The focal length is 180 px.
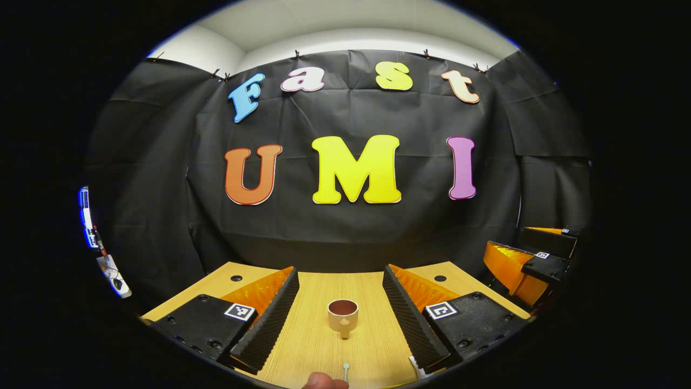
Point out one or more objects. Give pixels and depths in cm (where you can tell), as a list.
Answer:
- toothbrush (345, 368)
- desktop (318, 351)
- cup (343, 316): 28.0 cm

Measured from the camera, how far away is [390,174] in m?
0.619

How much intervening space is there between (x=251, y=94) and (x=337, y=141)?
0.592 meters

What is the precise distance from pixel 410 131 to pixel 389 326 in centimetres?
74.9

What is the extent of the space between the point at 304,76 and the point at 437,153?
746 millimetres

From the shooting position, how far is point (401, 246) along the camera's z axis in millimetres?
636

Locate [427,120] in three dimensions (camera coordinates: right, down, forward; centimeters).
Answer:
(34.9, -37.4, 59.1)

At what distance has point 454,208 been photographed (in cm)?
60.4

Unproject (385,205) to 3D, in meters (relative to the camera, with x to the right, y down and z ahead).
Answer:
(0.156, 0.026, 0.629)

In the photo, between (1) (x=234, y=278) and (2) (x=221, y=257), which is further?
(2) (x=221, y=257)

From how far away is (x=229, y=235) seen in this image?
0.633m

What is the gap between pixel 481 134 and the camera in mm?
538

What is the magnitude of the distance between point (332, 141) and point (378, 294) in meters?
0.638

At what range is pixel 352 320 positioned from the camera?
290 millimetres

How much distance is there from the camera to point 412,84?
584 mm

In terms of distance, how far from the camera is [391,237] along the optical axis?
62.9 cm
